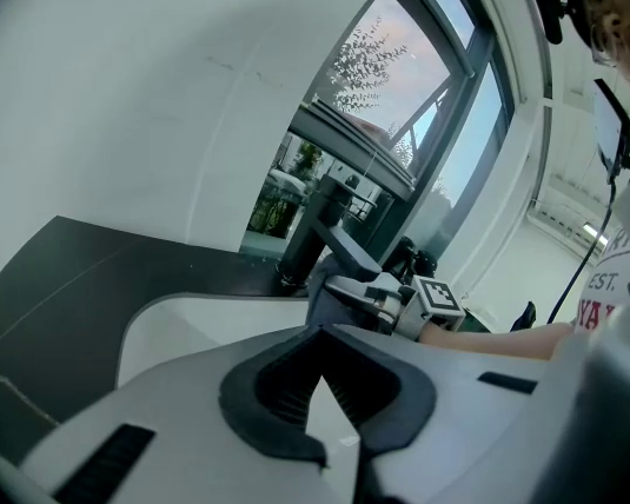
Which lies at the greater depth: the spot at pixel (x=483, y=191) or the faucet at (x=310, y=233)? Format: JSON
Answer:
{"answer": "spot at pixel (x=483, y=191)"}
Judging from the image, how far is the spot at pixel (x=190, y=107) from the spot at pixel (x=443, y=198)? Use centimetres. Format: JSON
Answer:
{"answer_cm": 158.6}
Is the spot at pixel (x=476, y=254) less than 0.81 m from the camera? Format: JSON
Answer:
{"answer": false}
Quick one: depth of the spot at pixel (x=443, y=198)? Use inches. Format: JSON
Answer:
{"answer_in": 46.8}
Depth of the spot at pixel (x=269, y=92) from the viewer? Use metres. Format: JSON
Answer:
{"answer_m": 0.196}
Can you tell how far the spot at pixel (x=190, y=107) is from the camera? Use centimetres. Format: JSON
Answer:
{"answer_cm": 16.7}
